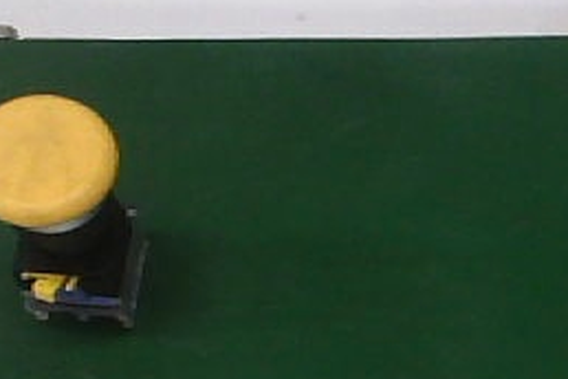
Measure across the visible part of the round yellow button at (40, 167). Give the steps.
True size ≈ 3.5 cm
Opposite edges: (40, 95), (40, 228)
Apparent size = 228 - 95 = 133 px
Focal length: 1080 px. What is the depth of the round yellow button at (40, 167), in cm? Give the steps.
Depth = focal length * true size / apparent size = 1080 * 3.5 / 133 = 28.4 cm
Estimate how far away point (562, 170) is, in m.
0.37
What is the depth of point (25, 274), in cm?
31.1
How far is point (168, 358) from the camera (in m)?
0.33
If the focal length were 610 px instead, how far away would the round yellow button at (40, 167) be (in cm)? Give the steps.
Depth = focal length * true size / apparent size = 610 * 3.5 / 133 = 16.1 cm
